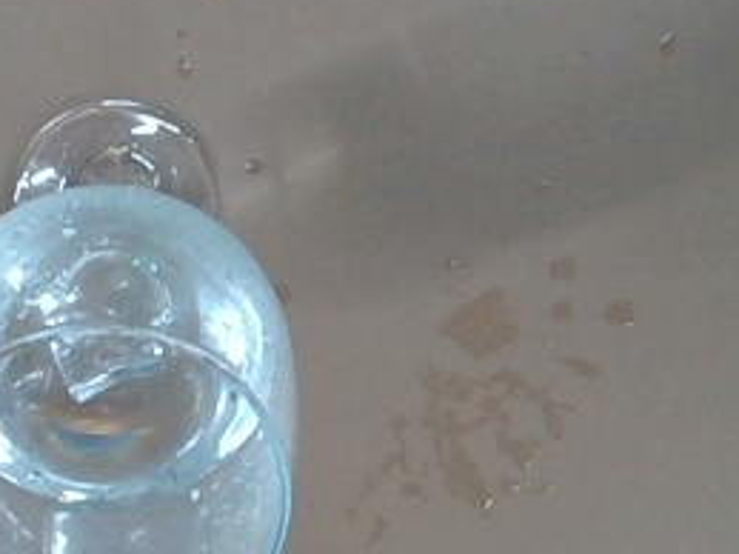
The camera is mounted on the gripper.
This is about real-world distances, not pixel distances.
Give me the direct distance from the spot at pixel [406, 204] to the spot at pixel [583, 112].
6.6 centimeters
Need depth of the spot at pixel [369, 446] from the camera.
40.4 centimeters
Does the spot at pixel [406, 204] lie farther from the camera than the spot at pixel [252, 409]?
yes
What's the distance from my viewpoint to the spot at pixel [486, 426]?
41.0 centimeters
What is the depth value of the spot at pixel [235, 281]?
17.8 centimeters
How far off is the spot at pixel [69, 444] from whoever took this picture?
17.5 centimeters
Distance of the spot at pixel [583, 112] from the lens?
38.0 centimeters
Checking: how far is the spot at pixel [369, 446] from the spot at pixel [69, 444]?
23.6 centimeters
